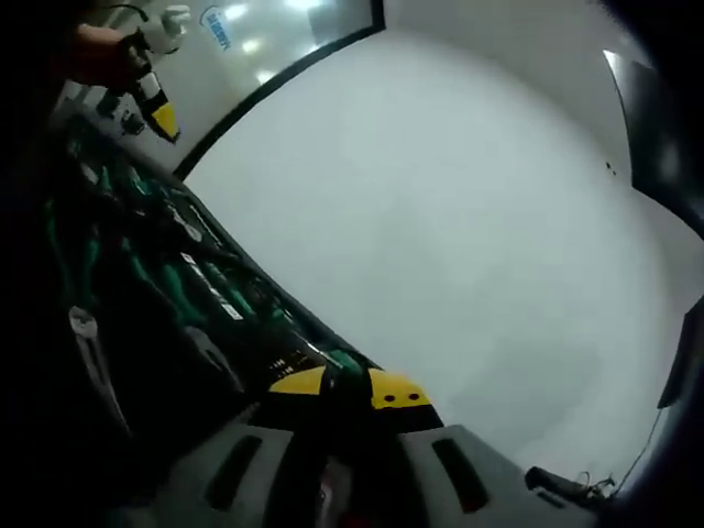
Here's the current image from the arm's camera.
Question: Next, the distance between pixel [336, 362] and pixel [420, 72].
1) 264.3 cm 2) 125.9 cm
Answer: 2)

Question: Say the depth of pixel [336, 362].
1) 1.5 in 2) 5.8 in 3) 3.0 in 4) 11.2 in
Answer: 4)

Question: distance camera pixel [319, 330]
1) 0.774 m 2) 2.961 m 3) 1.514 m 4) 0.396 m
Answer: 4)

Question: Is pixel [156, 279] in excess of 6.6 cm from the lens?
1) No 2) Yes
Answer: 2)

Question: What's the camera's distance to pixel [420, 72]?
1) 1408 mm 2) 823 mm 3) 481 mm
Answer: 2)

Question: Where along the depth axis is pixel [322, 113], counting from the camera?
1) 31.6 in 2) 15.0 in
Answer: 1)

